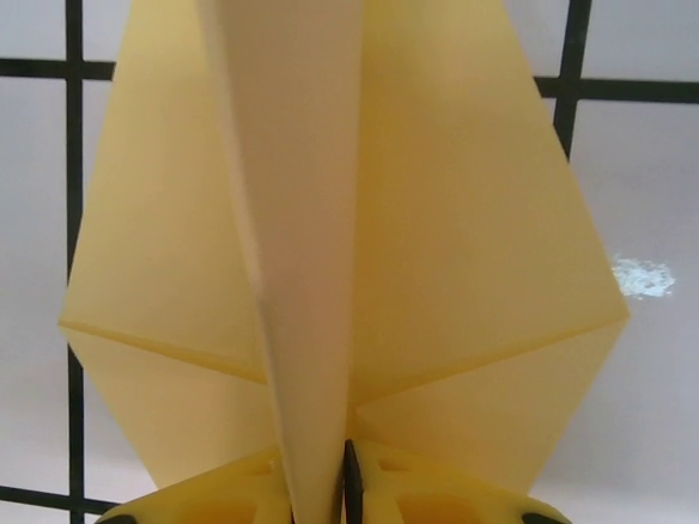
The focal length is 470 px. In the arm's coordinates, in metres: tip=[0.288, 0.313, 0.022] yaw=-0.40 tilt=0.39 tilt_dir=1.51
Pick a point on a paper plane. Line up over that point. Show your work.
Paper plane: at (470, 274)
Going straight down, the gripper lands at: (332, 444)
Error right in the picture ≈ 0.028 m
Error up in the picture ≈ 0.037 m
Picture right, in the arm's axes = (cos(yaw), sin(yaw)) = (cos(-0.40), sin(-0.40)) = (0.921, -0.389)
Picture up, in the arm's axes = (-sin(yaw), cos(yaw)) = (0.389, 0.921)
Move = error right × picture right + error up × picture up = 0.028 × (0.921, -0.389) + 0.037 × (0.389, 0.921) = (0.040, 0.023) m
Goal = tip + move = (0.288, 0.313) + (0.040, 0.023) = (0.328, 0.336) m
Distance to move = √(0.040² + 0.023²) = 0.046 m
Lined up already (within 0.02 m)? 0.046 ≥ 0.02, so no
